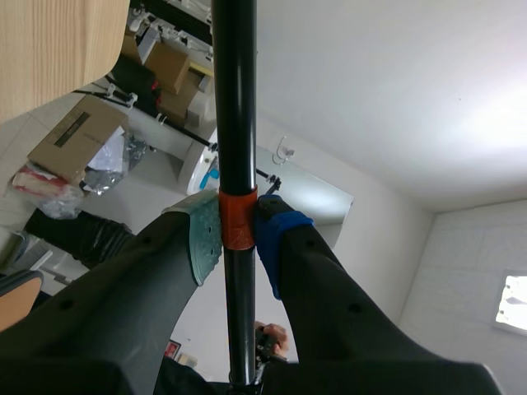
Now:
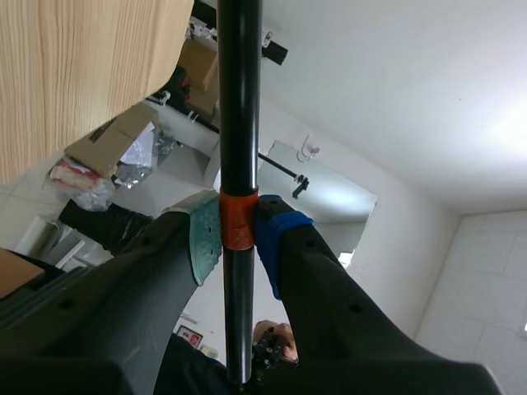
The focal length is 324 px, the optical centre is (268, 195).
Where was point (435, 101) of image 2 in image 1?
[403, 101]
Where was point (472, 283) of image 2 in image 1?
[446, 279]
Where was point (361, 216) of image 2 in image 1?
[337, 217]
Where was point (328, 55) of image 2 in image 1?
[297, 57]
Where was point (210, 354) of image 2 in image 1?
[188, 362]
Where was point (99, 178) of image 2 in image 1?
[66, 184]
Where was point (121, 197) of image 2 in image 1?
[91, 204]
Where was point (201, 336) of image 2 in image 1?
[179, 345]
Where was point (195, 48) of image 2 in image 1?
[164, 52]
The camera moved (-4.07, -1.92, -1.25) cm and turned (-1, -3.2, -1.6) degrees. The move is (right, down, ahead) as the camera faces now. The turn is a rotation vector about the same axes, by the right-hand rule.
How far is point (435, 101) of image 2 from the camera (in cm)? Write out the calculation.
Same point in image 1: (403, 101)
Lens distortion: small
Corrected for the turn = (403, 101) rotated by (1, 3.2, 1.6) degrees = (428, 97)
Shift in x = 428 − 435 = -7 px, too small to triangulate
Depth ≈ 156.8 cm
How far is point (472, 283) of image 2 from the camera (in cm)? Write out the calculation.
Same point in image 1: (446, 279)
Lens distortion: small
Corrected for the turn = (446, 279) rotated by (1, 3.2, 1.6) degrees = (467, 281)
Shift in x = 467 − 472 = -5 px, too small to triangulate
Depth ≈ 214.2 cm
